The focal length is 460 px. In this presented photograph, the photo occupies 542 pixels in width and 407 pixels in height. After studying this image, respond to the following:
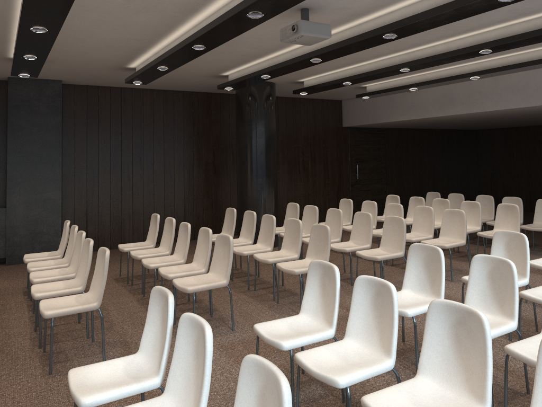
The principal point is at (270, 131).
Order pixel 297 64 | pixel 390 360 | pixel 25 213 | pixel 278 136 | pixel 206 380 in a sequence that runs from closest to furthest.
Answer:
pixel 206 380 → pixel 390 360 → pixel 297 64 → pixel 25 213 → pixel 278 136

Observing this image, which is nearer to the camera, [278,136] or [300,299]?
[300,299]

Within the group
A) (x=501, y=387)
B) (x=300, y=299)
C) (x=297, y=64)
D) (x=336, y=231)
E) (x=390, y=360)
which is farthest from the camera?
(x=336, y=231)

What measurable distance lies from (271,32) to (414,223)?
3892 mm

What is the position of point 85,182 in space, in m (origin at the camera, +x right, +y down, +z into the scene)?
(-3.50, 0.96, 8.75)

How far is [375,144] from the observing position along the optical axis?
12.6 meters

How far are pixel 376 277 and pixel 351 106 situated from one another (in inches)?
353

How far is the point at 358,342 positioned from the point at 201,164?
24.0ft

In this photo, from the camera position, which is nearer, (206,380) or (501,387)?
(206,380)

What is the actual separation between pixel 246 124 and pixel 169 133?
6.13 ft

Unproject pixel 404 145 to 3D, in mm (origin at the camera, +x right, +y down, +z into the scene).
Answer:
(3759, 386, 13099)

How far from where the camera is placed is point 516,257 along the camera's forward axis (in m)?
4.60

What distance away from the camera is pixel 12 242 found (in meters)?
7.75

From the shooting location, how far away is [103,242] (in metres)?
8.85

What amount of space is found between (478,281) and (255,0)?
2.81m

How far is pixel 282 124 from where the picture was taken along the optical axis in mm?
11073

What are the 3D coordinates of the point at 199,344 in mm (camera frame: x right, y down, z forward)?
(-349, 1043, 2275)

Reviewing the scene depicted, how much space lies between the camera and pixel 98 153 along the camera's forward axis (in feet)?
29.2

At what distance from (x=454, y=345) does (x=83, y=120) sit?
7.93 meters

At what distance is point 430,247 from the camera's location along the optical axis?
13.2 ft

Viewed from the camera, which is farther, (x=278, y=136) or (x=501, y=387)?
(x=278, y=136)

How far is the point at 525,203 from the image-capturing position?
43.9 feet

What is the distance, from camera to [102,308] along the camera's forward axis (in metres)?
5.34
